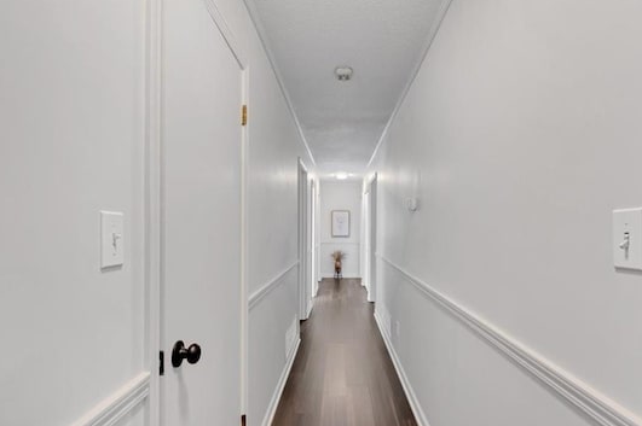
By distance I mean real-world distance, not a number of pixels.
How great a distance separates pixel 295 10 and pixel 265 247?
1305 mm

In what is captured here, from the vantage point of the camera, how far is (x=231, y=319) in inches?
61.6

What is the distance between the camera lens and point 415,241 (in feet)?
8.41

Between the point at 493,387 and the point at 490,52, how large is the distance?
3.88 feet

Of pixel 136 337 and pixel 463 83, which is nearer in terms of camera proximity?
pixel 136 337

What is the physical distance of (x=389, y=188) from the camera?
12.8 feet

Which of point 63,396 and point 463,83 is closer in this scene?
point 63,396

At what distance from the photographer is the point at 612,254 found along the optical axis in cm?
69

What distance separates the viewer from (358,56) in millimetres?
2489

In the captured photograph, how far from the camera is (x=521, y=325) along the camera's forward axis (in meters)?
1.04

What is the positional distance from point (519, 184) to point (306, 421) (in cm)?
203

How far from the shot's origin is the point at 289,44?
2376 millimetres

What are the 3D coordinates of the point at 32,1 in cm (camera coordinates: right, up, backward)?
(-45, 33, -63)

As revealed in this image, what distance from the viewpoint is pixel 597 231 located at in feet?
2.40

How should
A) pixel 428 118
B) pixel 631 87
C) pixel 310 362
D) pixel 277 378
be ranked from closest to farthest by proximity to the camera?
pixel 631 87 < pixel 428 118 < pixel 277 378 < pixel 310 362

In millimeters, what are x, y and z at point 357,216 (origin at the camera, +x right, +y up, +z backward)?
(878, -98, -8819)

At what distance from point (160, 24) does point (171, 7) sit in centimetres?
11

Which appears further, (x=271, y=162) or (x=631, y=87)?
(x=271, y=162)

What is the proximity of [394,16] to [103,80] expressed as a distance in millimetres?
1661

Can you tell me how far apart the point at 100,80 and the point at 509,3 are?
3.84 ft

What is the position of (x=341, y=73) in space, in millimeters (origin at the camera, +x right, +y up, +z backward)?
(156, 1009, -2747)

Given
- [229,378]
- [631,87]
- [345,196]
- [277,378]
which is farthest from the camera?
[345,196]

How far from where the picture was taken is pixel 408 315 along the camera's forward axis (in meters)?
2.84
